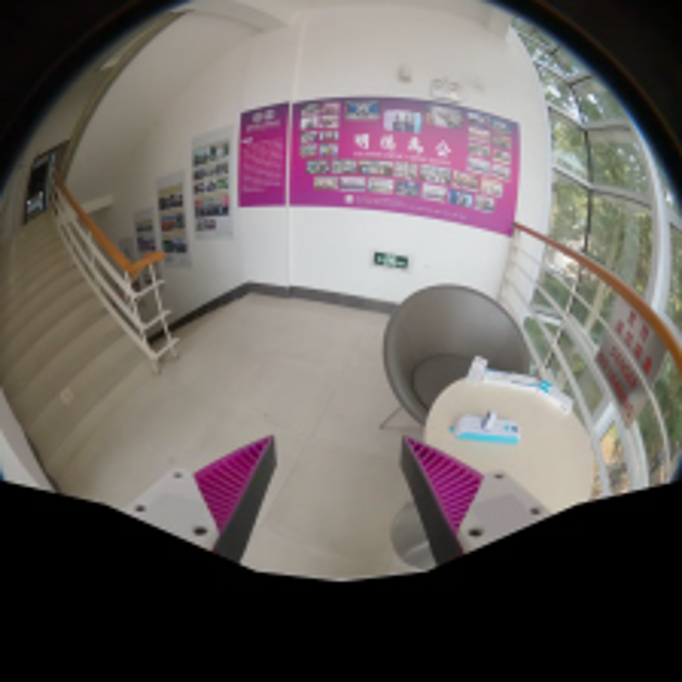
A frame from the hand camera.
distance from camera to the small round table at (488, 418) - 555 mm.
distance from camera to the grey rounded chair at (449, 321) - 1342 mm.
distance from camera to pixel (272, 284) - 3014 mm.
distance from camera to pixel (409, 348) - 1296 mm.
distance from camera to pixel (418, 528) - 962 mm.
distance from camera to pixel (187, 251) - 3119 mm.
